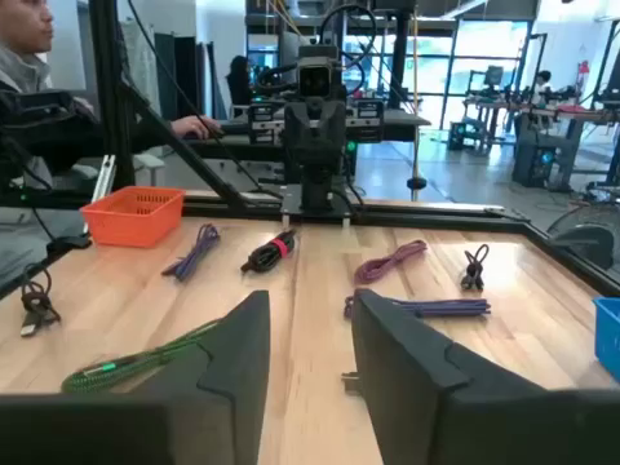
Q: If I'm looking through this camera, how far away is the surface at column 527, row 181?
A: 4900 mm
Q: distance the surface at column 444, row 116 and the surface at column 359, row 132
A: 5056 mm
Q: Need the closer of the surface at column 575, row 155 and the surface at column 345, row 392 to the camera.
A: the surface at column 345, row 392
Q: hey which is further back, the surface at column 390, row 330 or the surface at column 359, row 132
A: the surface at column 359, row 132
Q: Is the surface at column 408, row 346 nearer the camera than the surface at column 444, row 116, or is it the reverse?
A: the surface at column 408, row 346
Q: The surface at column 527, row 181 is how far from the surface at column 345, row 392?
A: 5191 mm
